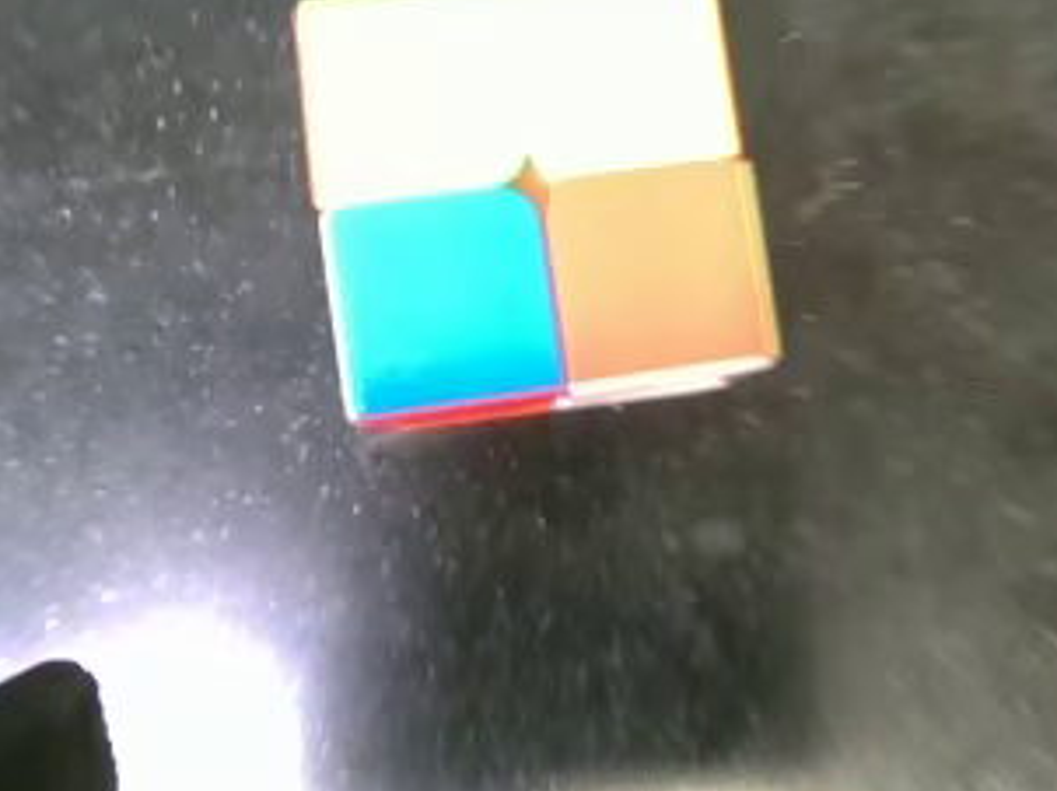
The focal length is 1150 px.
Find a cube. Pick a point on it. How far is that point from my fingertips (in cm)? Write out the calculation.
Where the fingertips would meet: pixel (659, 699), depth ≈ 9.9 cm
Cube: pixel (533, 176), depth ≈ 14.5 cm
Forward = object depth − fingertip depth = 14.5 − 9.9 = 4.6 cm
Right of the fingertips ≈ -1.6 cm
Down from the fingertips ≈ -5.2 cm
Total distance = √(forward² + right² + down²) = √(4.6² + (-1.6)² + (-5.2)²) = 7.1 cm
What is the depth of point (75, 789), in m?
0.091
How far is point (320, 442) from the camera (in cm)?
17.7
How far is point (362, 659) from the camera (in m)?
0.174
